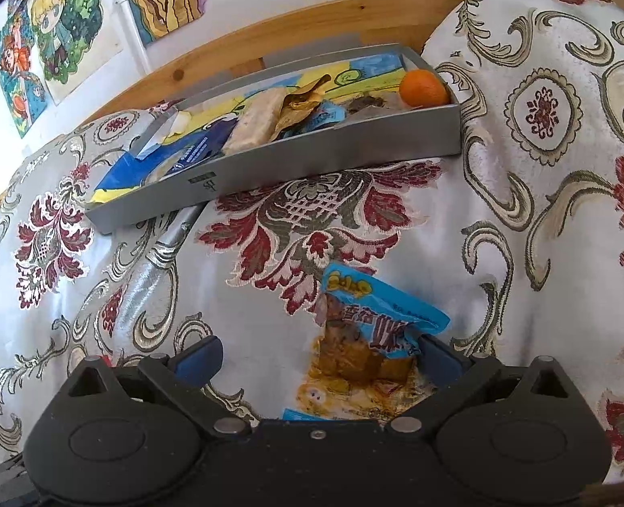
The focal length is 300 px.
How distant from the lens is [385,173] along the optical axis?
0.181m

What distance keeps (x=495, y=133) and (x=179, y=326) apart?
0.247 m

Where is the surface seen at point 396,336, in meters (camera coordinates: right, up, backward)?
(0.040, -0.039, -0.136)

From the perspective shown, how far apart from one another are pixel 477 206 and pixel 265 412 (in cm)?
16.3

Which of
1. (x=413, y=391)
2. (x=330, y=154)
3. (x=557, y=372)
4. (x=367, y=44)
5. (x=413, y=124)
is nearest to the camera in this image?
(x=557, y=372)

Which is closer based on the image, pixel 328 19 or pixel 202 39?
pixel 328 19

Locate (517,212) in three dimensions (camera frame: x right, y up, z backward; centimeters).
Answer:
(11.7, 2.5, -14.1)

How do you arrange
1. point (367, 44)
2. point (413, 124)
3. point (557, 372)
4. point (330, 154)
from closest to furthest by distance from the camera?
point (557, 372), point (413, 124), point (330, 154), point (367, 44)

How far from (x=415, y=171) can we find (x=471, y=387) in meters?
0.143

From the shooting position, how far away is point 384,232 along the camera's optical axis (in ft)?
0.530

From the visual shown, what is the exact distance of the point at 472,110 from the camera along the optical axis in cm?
16.9

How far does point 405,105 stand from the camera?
17.9 centimetres

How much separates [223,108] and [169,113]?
94 millimetres

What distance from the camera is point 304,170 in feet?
0.657

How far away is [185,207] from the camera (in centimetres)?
24.3

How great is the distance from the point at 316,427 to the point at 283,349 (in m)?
0.114

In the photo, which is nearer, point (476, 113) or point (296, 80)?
point (476, 113)

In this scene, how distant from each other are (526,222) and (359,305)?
108mm

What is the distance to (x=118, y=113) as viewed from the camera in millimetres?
365

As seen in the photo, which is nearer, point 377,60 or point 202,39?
point 377,60

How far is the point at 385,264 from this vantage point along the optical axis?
155mm

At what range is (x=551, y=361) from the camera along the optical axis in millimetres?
68

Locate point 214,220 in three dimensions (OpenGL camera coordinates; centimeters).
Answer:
(-7.3, 2.5, -21.5)
